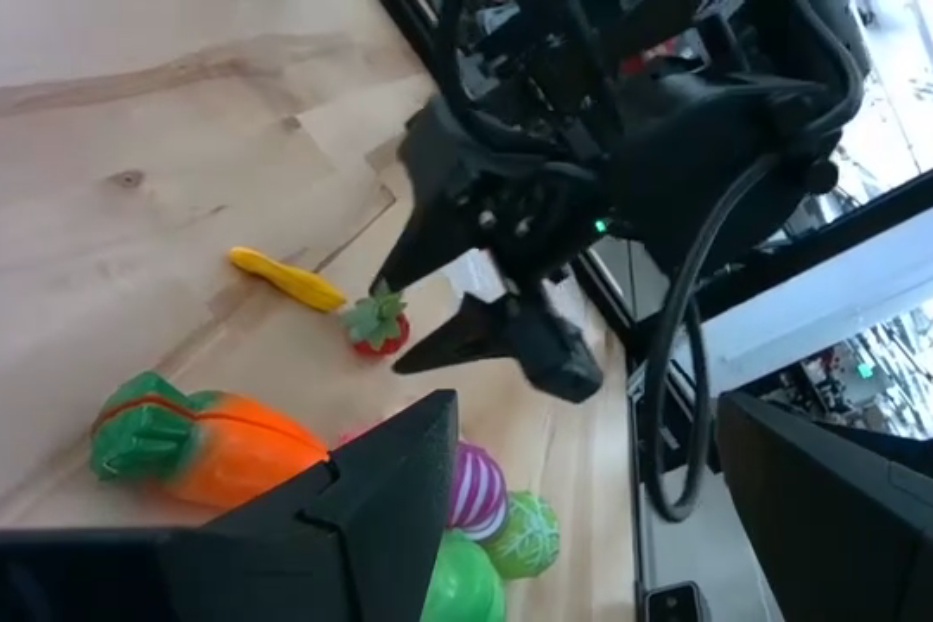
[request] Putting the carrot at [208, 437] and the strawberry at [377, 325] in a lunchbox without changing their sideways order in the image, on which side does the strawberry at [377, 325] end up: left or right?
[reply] Right.
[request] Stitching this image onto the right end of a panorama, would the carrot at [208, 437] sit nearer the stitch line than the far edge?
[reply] Yes.
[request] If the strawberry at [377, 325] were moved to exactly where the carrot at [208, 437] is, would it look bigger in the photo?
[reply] Yes.
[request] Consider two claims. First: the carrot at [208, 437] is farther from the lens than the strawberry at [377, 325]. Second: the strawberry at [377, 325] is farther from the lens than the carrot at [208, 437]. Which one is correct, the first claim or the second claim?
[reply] The second claim.
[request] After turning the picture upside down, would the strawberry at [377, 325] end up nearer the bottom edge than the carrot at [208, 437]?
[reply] Yes.
